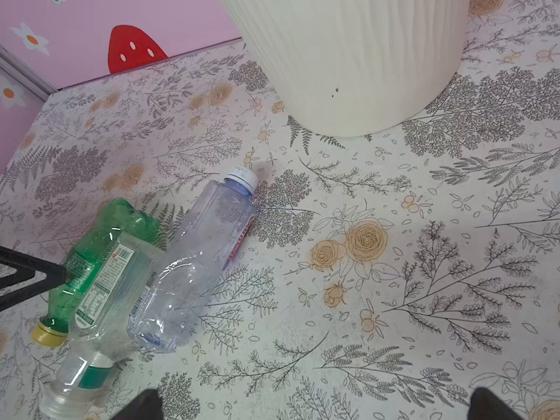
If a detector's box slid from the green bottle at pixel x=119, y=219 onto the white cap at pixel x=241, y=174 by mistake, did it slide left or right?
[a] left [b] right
[b]
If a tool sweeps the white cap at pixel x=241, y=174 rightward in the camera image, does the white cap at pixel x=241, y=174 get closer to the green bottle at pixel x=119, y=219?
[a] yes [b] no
[b]
